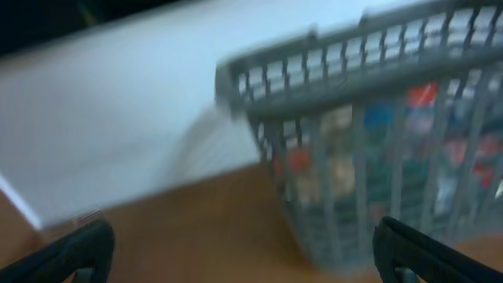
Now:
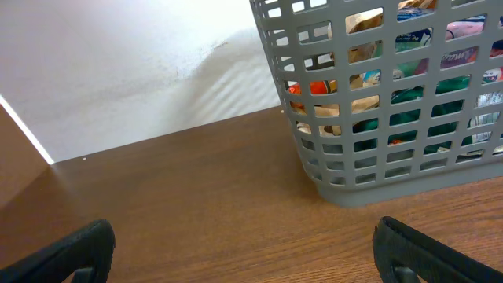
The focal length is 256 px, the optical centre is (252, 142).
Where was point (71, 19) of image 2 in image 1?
[65, 93]
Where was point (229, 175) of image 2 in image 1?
[224, 241]
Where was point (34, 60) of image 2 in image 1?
[26, 132]
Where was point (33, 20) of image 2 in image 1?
[27, 95]
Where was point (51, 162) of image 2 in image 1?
[39, 227]
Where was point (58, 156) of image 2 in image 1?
[45, 220]
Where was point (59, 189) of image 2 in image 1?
hidden
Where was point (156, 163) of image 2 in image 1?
[150, 227]
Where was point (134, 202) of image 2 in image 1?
[131, 274]
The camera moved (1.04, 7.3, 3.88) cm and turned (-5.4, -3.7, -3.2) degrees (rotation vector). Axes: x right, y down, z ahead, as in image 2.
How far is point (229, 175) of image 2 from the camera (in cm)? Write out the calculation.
Same point in image 1: (224, 241)
Lens distortion: small
With the camera's turn undone = (224, 241) rotated by (5.4, 3.7, 3.2) degrees = (237, 213)
Disparity in y = 213 − 175 = 38 px
Pixels from centre = 213 − 142 = 71 px
Depth = (focal length × move down − pixels from centre × move ahead) ÷ disparity = (256 × 7.3 − 71 × 3.88) ÷ 38 = (1868.8 − 275.48) ÷ 38 = 1593.32 ÷ 38 = 41.9 cm
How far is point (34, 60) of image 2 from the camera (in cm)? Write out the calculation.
Same point in image 1: (26, 132)
Lens distortion: small
With the camera's turn undone = (26, 132) rotated by (5.4, 3.7, 3.2) degrees = (53, 97)
Disparity in y = 97 − 60 = 37 px
Pixels from centre = 97 − 142 = -45 px
Depth = (focal length × move down − pixels from centre × move ahead) ÷ disparity = (256 × 7.3 − (-45) × 3.88) ÷ 37 = (1868.8 − (-174.6)) ÷ 37 = 2043.4 ÷ 37 = 55.2 cm
